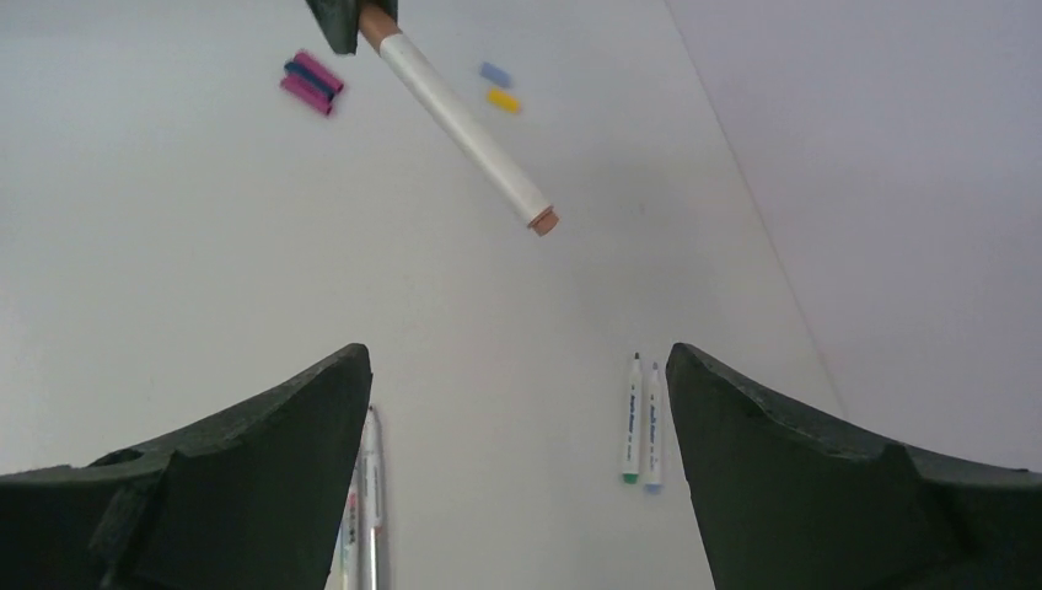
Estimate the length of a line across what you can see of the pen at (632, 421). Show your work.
True size ≈ 11.0 cm
Edges: (630, 483), (635, 354)
Size in the image = √((635 - 630)² + (483 - 354)²) = 129 px
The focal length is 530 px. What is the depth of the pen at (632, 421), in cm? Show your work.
Distance = focal length · true size / size in the image = 530 · 11.0 / 129 = 45.2 cm
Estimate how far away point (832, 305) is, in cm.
57.5
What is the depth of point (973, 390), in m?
0.476
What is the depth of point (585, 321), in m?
0.468
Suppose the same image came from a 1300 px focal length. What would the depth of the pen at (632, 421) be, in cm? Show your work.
Distance = focal length · true size / size in the image = 1300 · 11.0 / 129 = 110.9 cm
